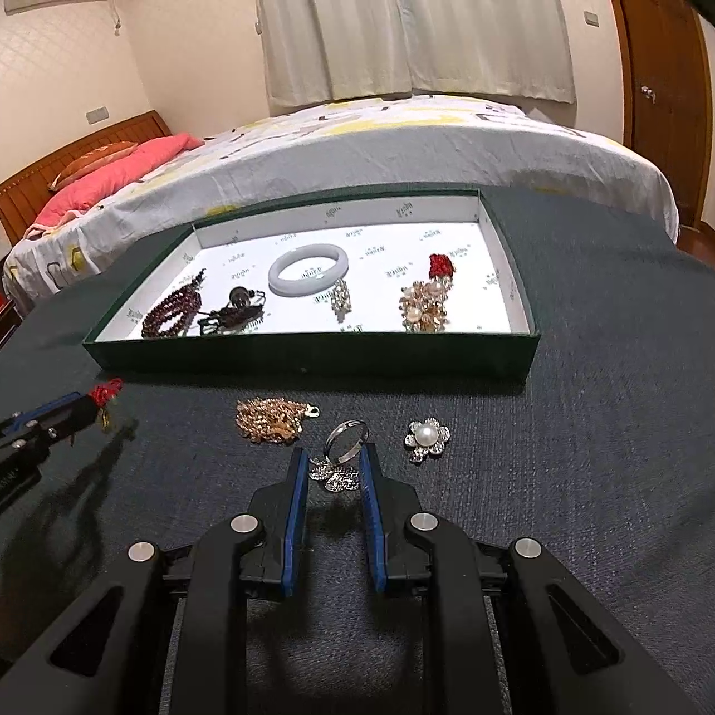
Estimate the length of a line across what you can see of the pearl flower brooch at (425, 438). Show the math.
True size ≈ 2.2 cm
Edges: (406, 446), (449, 430)
Size in pixels = √((449 − 406)² + (446 − 430)²) = 46 px
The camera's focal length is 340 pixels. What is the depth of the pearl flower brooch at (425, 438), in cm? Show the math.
Depth = focal length × true size ÷ size in pixels = 340 × 2.2 ÷ 46 = 16.3 cm
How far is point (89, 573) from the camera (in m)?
0.132
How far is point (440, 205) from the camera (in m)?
0.292
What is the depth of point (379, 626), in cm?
10.5
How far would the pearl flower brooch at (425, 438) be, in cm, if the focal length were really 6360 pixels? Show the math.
Depth = focal length × true size ÷ size in pixels = 6360 × 2.2 ÷ 46 = 304.2 cm
